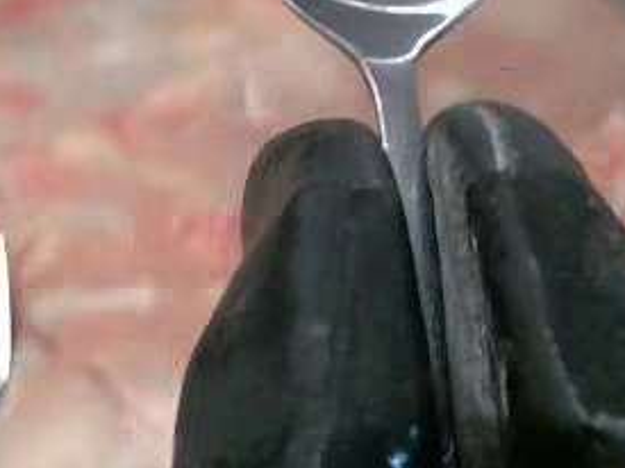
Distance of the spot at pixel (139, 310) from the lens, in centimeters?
The spot at pixel (139, 310) sits about 26.2 cm away.
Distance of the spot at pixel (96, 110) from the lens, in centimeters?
The spot at pixel (96, 110) sits about 34.0 cm away.
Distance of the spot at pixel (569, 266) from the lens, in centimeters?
The spot at pixel (569, 266) sits about 6.7 cm away.
